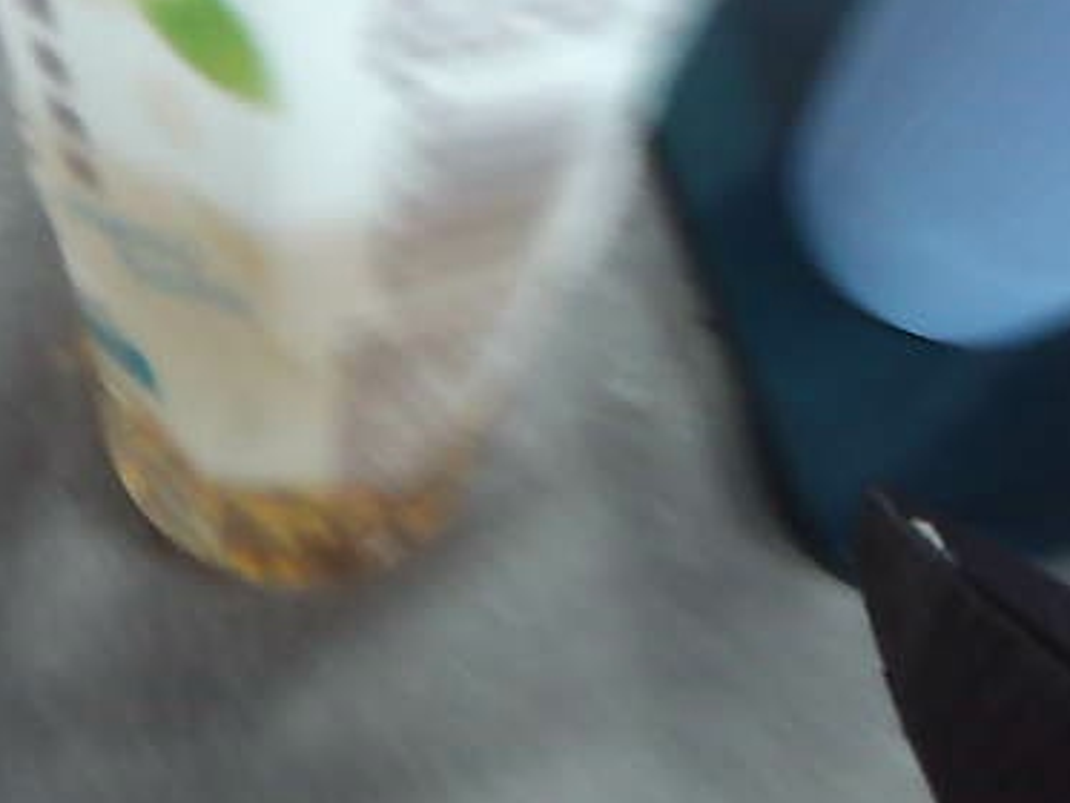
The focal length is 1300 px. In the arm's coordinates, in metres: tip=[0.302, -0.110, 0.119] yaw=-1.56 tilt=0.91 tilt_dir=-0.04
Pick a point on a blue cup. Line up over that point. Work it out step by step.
Blue cup: at (1034, 144)
Spot straight below the gripper: (348, 746)
Offset right in the image ≈ 0.094 m
Offset up in the image ≈ 0.066 m
Image right, in the arm's axes = (cos(yaw), sin(yaw)) = (cos(-1.56), sin(-1.56)) = (0.011, -1.000)
Image up, in the arm's axes = (-sin(yaw), cos(yaw)) = (1.000, 0.011)
Move = offset right × image right + offset up × image up = 0.094 × (0.011, -1.000) + 0.066 × (1.000, 0.011) = (0.067, -0.093) m
Goal = tip + move = (0.302, -0.110) + (0.067, -0.093) = (0.369, -0.203) m
Distance to move = √(0.067² + (-0.093)²) = 0.115 m
Lined up already (within 0.02 m)? 0.115 ≥ 0.02, so no
